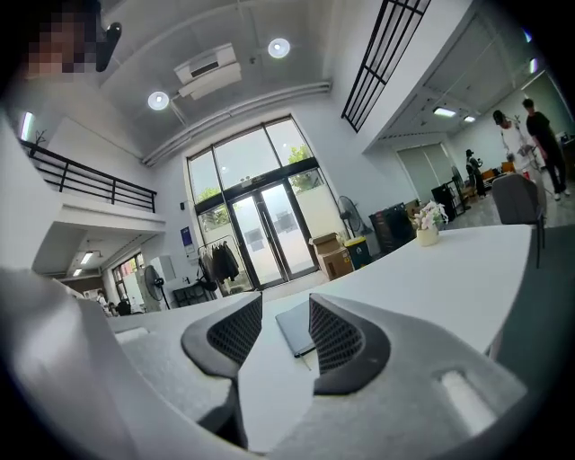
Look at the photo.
Depth-wise, of the point at (350,252) and the point at (323,250), the nearer is the point at (350,252).
The estimated depth of the point at (224,181) from the camera is 11 feet.
The point at (163,225) lies at a distance from the point at (344,249) of about 15 feet.
From the point at (282,295) to the point at (323,250) it is 4 feet.
The point at (163,225) lies at roughly 10 feet from the camera.
The estimated distance from the point at (278,303) to the point at (350,252) is 7 feet.
The depth of the point at (282,295) is 8 feet.
